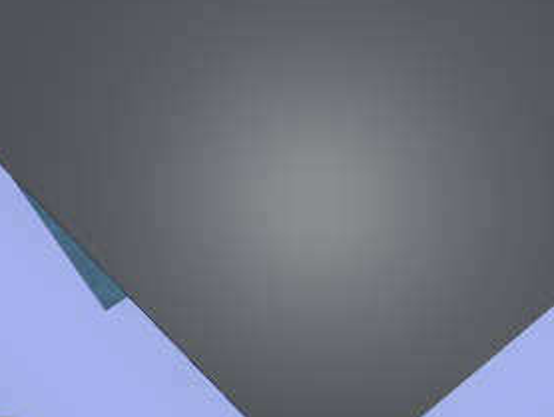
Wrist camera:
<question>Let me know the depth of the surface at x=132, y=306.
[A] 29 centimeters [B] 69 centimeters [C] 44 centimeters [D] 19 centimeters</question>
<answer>[D] 19 centimeters</answer>
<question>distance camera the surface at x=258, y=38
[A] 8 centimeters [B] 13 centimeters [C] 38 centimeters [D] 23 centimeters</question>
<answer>[B] 13 centimeters</answer>
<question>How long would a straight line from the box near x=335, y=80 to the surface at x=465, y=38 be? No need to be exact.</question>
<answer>3 centimeters</answer>
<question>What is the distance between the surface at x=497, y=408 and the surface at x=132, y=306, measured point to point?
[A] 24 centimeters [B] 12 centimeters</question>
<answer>[B] 12 centimeters</answer>
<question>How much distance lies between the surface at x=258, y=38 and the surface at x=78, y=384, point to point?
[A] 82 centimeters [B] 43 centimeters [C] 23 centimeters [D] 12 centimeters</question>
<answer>[D] 12 centimeters</answer>
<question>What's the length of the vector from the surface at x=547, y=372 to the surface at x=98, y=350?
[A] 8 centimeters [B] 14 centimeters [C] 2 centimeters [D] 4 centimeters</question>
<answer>[B] 14 centimeters</answer>
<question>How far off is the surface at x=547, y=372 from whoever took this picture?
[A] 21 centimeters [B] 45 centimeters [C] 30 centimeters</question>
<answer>[A] 21 centimeters</answer>
